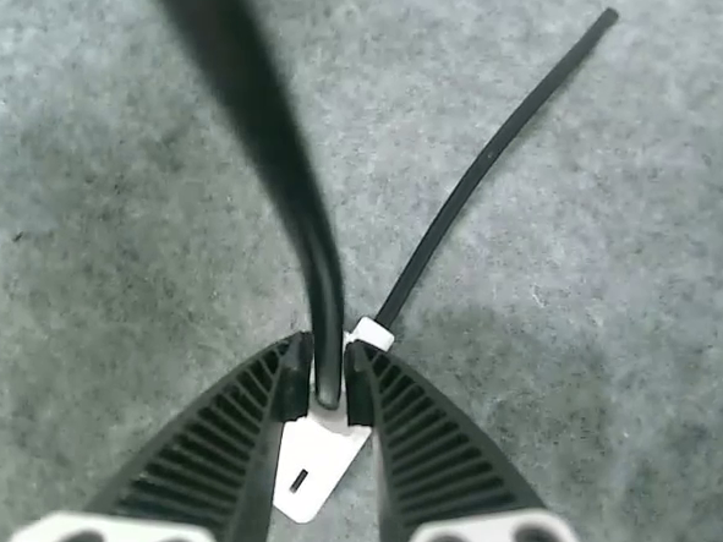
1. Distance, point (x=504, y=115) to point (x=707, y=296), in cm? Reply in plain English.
The distance of point (x=504, y=115) from point (x=707, y=296) is about 8.5 centimetres.
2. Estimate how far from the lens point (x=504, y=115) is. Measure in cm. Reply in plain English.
The z-distance from the camera to point (x=504, y=115) is 18.2 centimetres.
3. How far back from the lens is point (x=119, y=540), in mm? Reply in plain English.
Along the camera's viewing axis, point (x=119, y=540) is 72 millimetres out.
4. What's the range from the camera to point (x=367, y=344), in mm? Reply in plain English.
Looking through the camera, point (x=367, y=344) is about 128 millimetres away.
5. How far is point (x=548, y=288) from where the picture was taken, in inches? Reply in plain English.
Point (x=548, y=288) appears at a camera distance of 6.8 inches.
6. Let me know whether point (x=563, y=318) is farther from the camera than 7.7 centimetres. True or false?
True.
